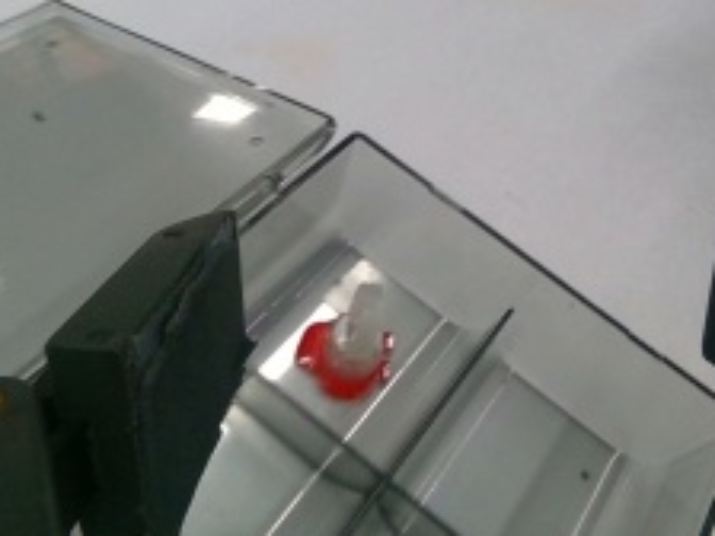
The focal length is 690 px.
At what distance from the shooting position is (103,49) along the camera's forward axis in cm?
23.9

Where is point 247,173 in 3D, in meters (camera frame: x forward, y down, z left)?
(0.224, -0.030, 0.035)

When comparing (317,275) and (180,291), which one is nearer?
(180,291)

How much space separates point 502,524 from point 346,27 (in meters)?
0.191

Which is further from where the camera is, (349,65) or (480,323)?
(349,65)

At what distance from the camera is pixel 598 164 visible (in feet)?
0.851

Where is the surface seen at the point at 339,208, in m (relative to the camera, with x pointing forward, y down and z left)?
(0.205, -0.018, 0.005)

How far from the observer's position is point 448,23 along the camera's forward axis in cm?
28.5

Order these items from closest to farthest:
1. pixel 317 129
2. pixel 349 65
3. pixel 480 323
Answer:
pixel 480 323 → pixel 317 129 → pixel 349 65

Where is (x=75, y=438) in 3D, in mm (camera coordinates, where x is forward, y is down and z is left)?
(68, 16, 27)

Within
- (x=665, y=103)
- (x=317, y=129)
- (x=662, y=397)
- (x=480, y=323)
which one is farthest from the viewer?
(x=665, y=103)

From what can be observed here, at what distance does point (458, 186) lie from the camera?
24.0 centimetres

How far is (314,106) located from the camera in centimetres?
24.5

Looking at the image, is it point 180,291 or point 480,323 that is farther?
point 480,323

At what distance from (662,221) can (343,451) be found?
0.152m

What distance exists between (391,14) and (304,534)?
204mm

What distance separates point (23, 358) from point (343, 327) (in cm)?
8.2

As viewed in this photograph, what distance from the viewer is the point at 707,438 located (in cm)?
16.9

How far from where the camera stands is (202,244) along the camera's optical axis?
3.51 inches

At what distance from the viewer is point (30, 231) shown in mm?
198

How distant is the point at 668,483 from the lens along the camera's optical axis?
0.587 ft

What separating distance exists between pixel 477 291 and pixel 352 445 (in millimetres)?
53
